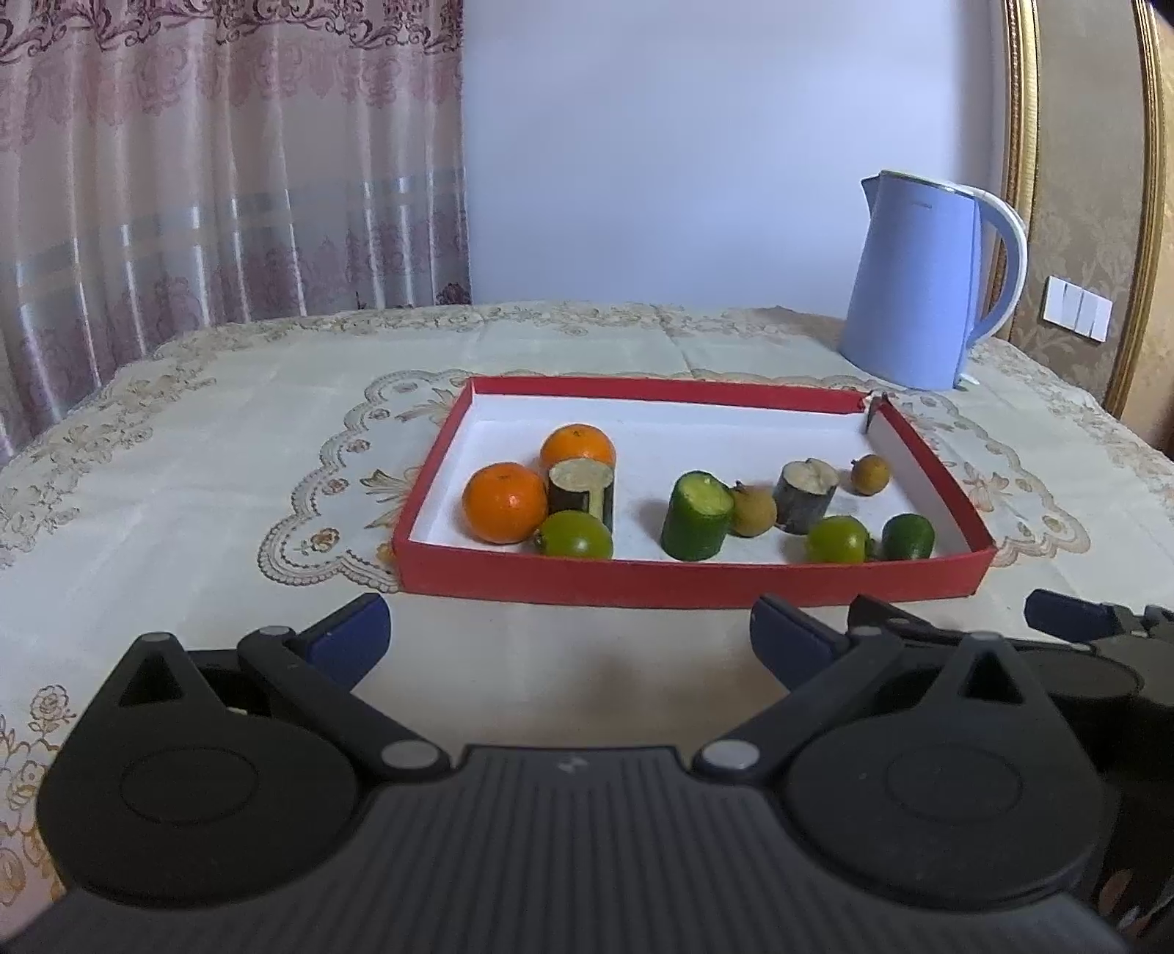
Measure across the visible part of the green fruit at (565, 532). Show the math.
Actual span ≈ 3.4 cm
Edge pixels: (537, 531), (611, 536)
Span in the image = √((611 − 537)² + (536 − 531)²) = 74 px
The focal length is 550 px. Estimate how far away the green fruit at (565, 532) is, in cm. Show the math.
Distance from the camera = focal length × actual span / span in the image = 550 × 3.4 / 74 = 25.3 cm
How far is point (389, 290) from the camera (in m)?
1.197
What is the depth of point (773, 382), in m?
0.483
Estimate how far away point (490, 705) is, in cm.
19.9
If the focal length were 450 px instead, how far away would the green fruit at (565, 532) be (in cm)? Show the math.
Distance from the camera = focal length × actual span / span in the image = 450 × 3.4 / 74 = 20.7 cm
